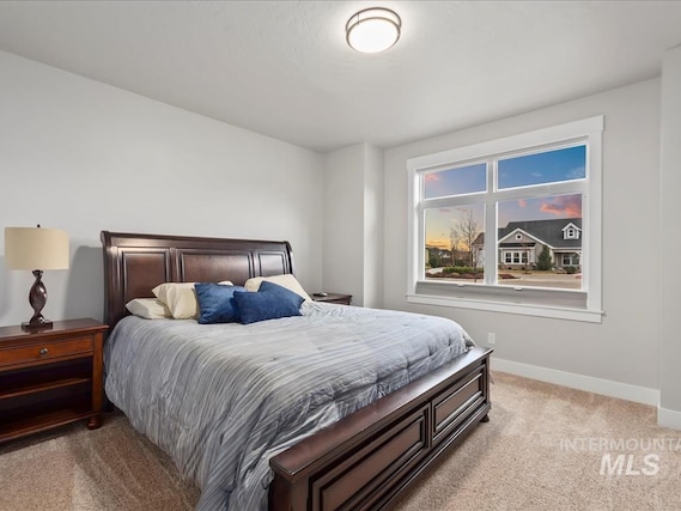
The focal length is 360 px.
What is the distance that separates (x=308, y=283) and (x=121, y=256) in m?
2.36

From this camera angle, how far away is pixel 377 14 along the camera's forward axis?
213cm

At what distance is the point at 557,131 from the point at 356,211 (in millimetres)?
2223

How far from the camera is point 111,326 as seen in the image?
2.73 metres

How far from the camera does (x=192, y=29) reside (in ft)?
7.47

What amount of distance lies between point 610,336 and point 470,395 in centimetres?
168

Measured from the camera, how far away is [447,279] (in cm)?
440

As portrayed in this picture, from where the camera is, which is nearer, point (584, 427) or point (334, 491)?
point (334, 491)

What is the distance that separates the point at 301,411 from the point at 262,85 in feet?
8.73

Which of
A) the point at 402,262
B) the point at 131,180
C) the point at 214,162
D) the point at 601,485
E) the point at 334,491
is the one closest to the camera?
the point at 334,491

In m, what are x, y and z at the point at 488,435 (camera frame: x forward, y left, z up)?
(2.47, -1.00, -1.21)

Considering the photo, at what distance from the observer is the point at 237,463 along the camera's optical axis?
1.35 meters

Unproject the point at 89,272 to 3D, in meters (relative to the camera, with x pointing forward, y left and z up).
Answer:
(2.88, 2.08, -0.14)

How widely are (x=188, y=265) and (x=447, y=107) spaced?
9.43ft

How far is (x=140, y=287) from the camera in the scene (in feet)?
9.67

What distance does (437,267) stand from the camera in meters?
4.49

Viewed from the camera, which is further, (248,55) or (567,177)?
(567,177)

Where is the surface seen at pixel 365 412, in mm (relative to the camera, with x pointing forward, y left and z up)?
(1653, -112, -717)

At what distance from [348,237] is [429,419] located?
2.89 metres

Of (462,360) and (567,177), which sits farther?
(567,177)

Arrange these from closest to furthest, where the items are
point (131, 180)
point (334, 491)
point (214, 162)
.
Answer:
point (334, 491), point (131, 180), point (214, 162)

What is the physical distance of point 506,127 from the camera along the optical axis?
3.80 metres

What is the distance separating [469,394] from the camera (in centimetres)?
246
